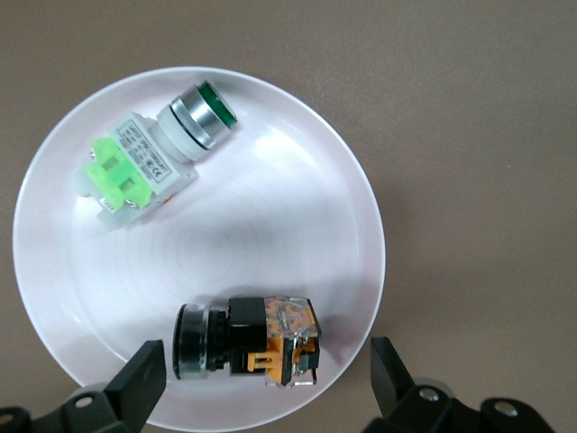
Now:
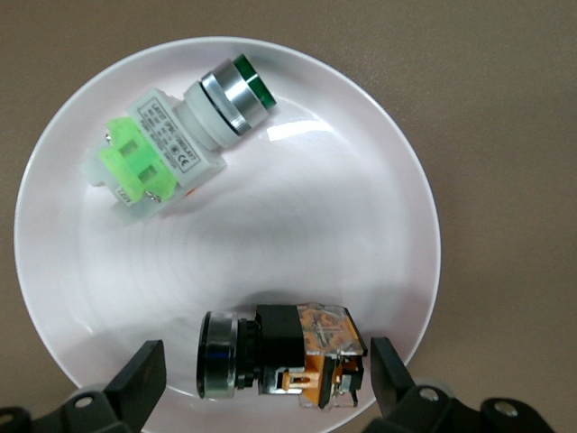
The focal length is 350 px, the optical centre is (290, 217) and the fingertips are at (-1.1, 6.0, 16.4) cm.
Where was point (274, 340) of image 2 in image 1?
[240, 326]
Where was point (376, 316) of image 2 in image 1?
[336, 305]
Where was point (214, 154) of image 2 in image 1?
[185, 166]
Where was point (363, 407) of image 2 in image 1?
[325, 386]
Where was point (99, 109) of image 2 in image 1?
[85, 130]
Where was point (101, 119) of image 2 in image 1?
[87, 139]
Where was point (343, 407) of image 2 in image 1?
[304, 385]
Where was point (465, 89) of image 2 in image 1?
[404, 103]
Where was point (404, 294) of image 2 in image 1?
[359, 285]
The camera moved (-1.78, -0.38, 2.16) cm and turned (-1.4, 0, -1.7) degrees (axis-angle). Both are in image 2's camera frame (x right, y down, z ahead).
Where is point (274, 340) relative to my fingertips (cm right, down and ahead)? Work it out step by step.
Same point in image 1: (240, 326)
Lens distortion: small
Corrected for the turn = (240, 326) rotated by (1.4, 0, 1.7) degrees = (237, 315)
Disparity in x = 237 - 274 = -37 px
Pixels from centre = 237 - 290 = -53 px
Depth = (focal length * move right - pixels from centre * move ahead) / disparity = (350 * (-1.78) - (-53) * 2.16) / (-37) = (-623 - (-114.48)) / (-37) = -508.52 / (-37) = 13.7 cm
Right of the camera = (x - centre x) * depth / focal length = (274 - 290) * 13.7 / 350 = -0.6 cm
Down from the camera = (y - centre y) * depth / focal length = (340 - 217) * 13.7 / 350 = 4.8 cm
Offset = (right, down, depth) - fingertips = (-0.6, 4.8, 13.7) - (-1.1, 6.0, 16.4) = (0.5, -1.2, -2.7) cm
Between the fingers? maybe
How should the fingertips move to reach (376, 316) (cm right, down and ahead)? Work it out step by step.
Same point in image 1: (336, 305)
Lens distortion: small
Corrected for the turn = (336, 305) rotated by (1.4, 0, 1.7) degrees = (333, 297)
Disparity in x = 333 - 376 = -43 px
Pixels from centre = 333 - 290 = 43 px
Depth = (focal length * move right - pixels from centre * move ahead) / disparity = (350 * (-1.78) - 43 * 2.16) / (-43) = (-623 - 92.88) / (-43) = -715.88 / (-43) = 16.6 cm
Right of the camera = (x - centre x) * depth / focal length = (376 - 290) * 16.6 / 350 = 4.1 cm
Down from the camera = (y - centre y) * depth / focal length = (316 - 217) * 16.6 / 350 = 4.7 cm
Offset = (right, down, depth) - fingertips = (4.1, 4.7, 16.6) - (-1.1, 6.0, 16.4) = (5.2, -1.3, 0.2) cm
Between the fingers? no
